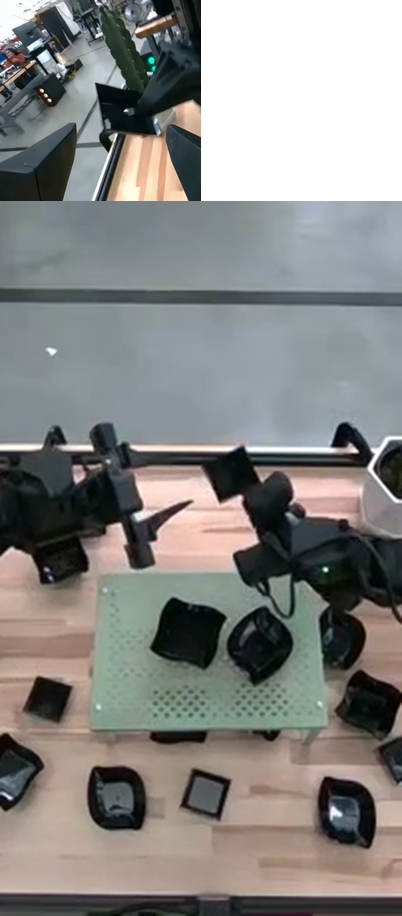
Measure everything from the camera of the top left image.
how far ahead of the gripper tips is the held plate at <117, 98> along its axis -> Approx. 7.6 centimetres.
